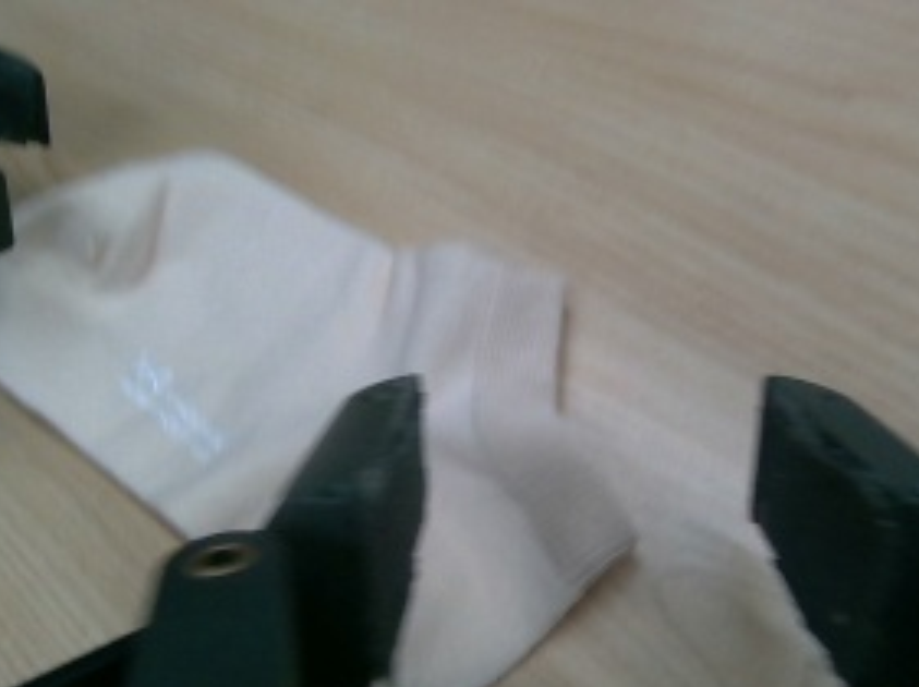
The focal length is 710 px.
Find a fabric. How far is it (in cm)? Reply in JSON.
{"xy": [188, 315], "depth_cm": 18.0}
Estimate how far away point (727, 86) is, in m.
0.187
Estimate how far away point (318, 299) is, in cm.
17.5
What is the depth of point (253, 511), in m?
0.146
